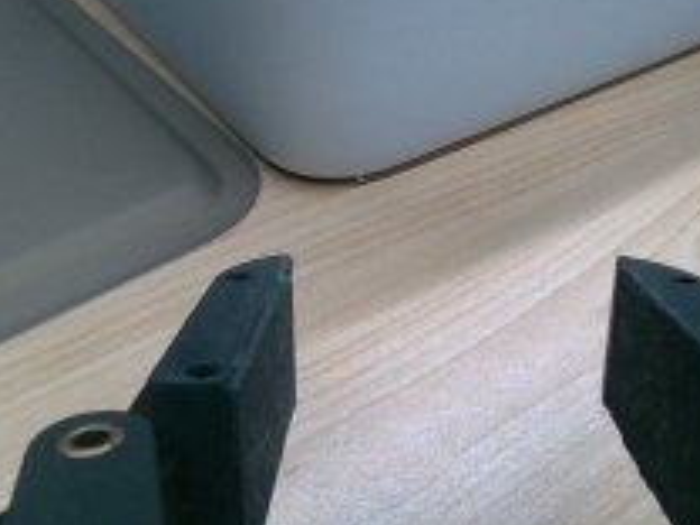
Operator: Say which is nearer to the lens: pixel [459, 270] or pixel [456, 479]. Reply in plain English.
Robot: Pixel [456, 479] is nearer.
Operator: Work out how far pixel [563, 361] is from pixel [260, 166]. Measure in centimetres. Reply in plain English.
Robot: ~10.5 cm
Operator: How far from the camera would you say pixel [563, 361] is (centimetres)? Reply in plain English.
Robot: The depth is 16.2 cm.
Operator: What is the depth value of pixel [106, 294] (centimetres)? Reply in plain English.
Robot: 17.9 cm from the camera.
